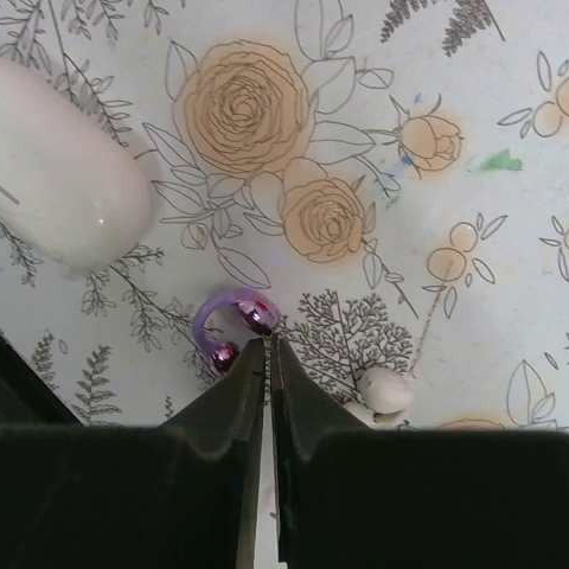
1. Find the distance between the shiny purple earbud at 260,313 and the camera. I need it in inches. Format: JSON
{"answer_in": 6.0}
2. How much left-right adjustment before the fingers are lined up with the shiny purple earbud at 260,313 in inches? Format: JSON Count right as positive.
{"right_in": -0.1}
